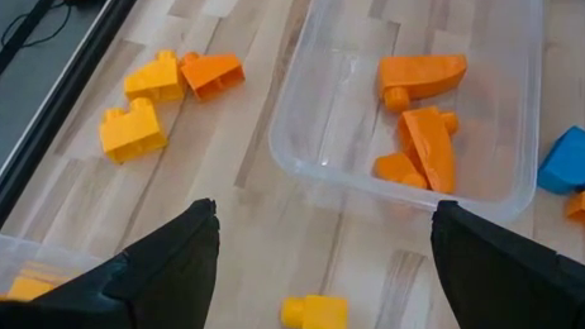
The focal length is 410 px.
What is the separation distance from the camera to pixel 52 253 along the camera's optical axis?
27.7cm

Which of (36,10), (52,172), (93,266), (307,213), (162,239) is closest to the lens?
(162,239)

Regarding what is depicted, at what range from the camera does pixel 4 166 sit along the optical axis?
46.1 centimetres

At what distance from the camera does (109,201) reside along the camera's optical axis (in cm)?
44.6

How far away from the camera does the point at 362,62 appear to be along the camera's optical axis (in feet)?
1.634

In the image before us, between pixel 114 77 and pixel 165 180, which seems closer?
pixel 165 180

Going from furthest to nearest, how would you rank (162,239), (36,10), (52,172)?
(36,10), (52,172), (162,239)

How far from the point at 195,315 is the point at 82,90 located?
19.66 inches

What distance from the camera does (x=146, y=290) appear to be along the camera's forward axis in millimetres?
63

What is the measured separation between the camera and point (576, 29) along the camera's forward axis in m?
0.498

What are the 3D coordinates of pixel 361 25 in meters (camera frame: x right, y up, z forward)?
(0.089, 0.178, 0.520)

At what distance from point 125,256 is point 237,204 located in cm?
36.6

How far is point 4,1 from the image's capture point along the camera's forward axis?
1.724 m

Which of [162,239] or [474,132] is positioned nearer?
[162,239]

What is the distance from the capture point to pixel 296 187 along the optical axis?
0.441m

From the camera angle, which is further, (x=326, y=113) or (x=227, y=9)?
(x=227, y=9)

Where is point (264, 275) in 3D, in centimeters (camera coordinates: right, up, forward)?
(-2.8, -10.9, 40.8)

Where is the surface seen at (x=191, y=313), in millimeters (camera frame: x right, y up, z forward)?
(-20, -30, 84)

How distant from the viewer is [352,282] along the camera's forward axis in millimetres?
400

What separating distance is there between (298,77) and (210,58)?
188 mm

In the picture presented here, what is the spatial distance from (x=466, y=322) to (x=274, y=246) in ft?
1.105

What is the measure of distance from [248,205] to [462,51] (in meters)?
0.318

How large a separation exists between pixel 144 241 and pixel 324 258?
13.58 inches
